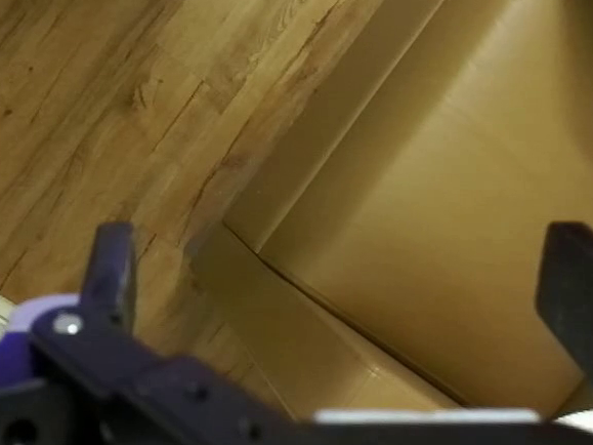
Camera-to-pixel x=553, y=234 range (centimetres)?
about 16.6 cm
Distance of pixel x=130, y=344 from the lens (centimetres)?
about 11.2 cm
Which of these two is further from the camera: pixel x=321, y=93, pixel x=461, y=47?
pixel x=321, y=93
Of pixel x=472, y=128 and pixel x=159, y=7, which is a longer way from the camera?
pixel x=159, y=7
At what distance from the camera does pixel x=347, y=124 appear (centimetres)?
about 115.0 cm
Calculate the distance from pixel x=472, y=128 to pixel x=321, y=93. (in centimetres)
about 36.0 cm
